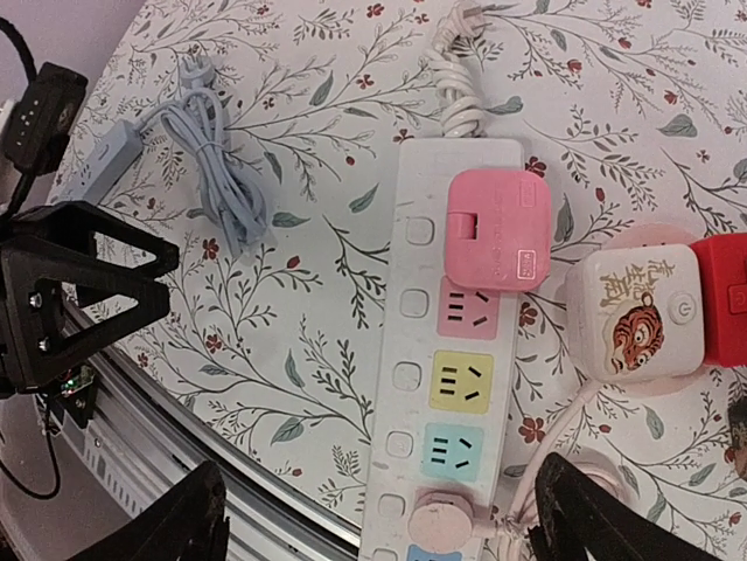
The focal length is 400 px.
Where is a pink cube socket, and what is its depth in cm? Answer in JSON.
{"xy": [498, 221], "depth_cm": 20.0}
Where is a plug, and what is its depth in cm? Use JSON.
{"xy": [199, 70], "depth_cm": 32.6}
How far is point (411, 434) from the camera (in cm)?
21.8
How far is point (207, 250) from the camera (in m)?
0.31
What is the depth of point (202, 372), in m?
0.30
